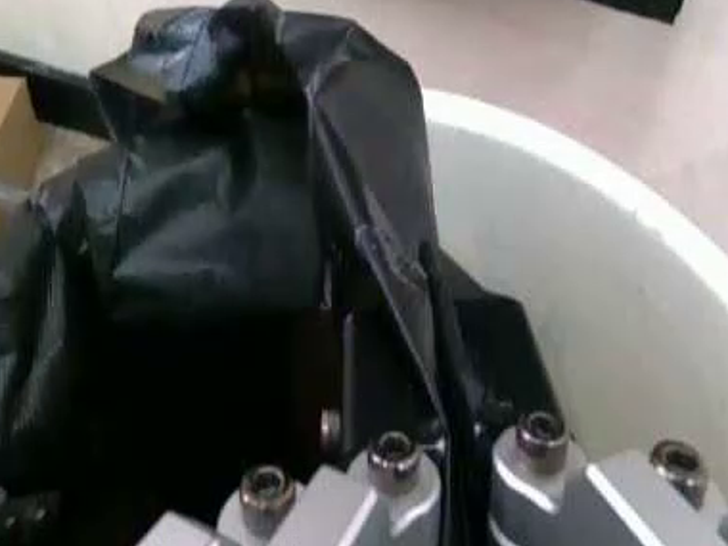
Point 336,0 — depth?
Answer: That's 43.5 centimeters.
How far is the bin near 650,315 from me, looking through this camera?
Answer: Somewhere near 19.7 centimeters.
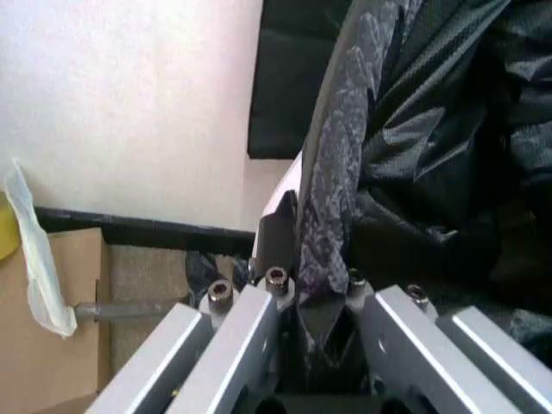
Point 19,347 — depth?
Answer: That's 31.7 centimeters.
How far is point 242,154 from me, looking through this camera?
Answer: Somewhere near 39.5 centimeters.
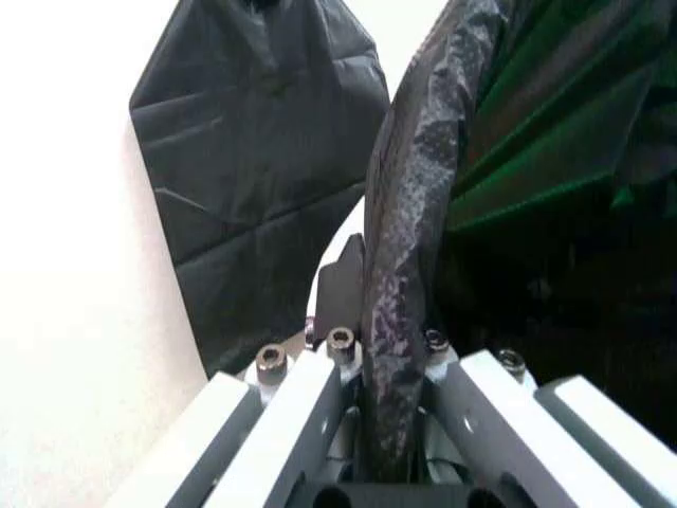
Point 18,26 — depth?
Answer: That's 28.5 centimeters.
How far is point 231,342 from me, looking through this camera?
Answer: Somewhere near 38.7 centimeters.
